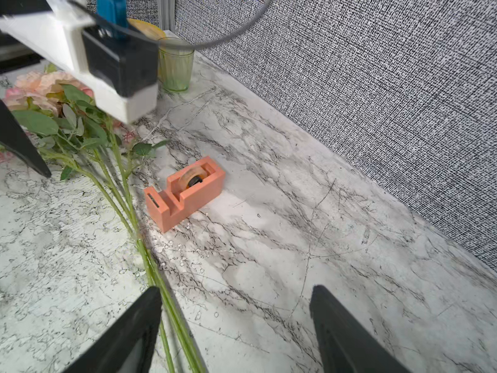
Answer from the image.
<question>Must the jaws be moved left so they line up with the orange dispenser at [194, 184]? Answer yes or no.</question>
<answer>yes</answer>
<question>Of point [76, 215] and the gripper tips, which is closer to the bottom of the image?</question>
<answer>the gripper tips</answer>
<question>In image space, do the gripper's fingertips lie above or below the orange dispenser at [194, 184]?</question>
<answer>below</answer>
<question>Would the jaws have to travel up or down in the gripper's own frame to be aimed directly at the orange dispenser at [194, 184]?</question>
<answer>down</answer>
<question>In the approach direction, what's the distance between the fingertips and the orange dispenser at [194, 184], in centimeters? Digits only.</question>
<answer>21.5</answer>
